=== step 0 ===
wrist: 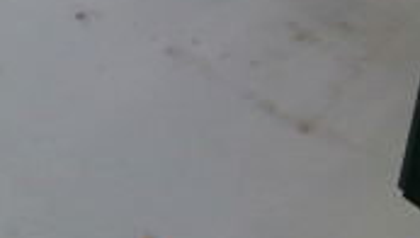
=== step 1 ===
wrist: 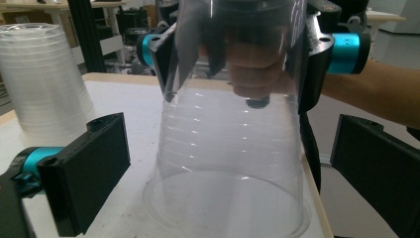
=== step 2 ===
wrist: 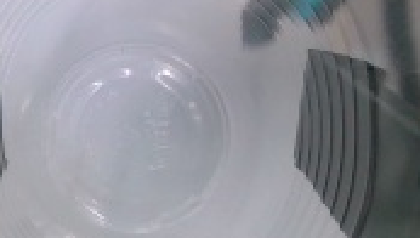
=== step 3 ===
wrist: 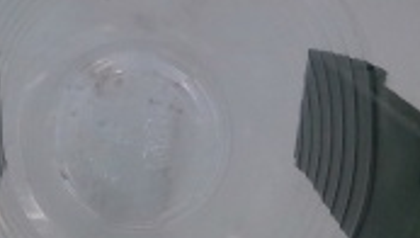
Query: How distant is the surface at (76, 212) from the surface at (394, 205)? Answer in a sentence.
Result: They're about 6.2 cm apart.
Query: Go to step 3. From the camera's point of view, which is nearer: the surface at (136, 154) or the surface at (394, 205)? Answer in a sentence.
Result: The closer one is the surface at (394, 205).
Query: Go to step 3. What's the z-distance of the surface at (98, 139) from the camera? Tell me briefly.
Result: 11.9 cm.
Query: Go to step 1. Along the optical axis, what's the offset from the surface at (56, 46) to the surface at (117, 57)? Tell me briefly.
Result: 270.3 cm, approximately.
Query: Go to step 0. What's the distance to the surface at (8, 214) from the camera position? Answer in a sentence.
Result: I'd estimate 16.4 cm.
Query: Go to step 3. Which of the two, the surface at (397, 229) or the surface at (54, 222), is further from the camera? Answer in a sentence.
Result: The more distant is the surface at (54, 222).
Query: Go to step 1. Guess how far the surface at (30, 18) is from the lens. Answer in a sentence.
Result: I'd estimate 194.7 cm.
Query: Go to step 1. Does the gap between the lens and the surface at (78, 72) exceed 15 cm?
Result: Yes.
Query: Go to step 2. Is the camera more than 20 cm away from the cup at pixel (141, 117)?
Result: No.
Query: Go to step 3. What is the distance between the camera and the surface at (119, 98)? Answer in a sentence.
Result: I'd say 12.1 cm.
